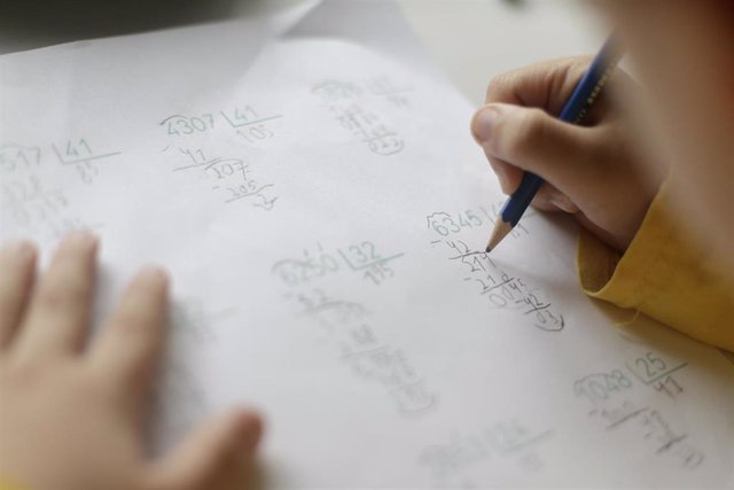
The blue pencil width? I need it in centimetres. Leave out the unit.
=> 0.7
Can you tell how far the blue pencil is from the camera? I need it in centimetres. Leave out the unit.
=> 43.2
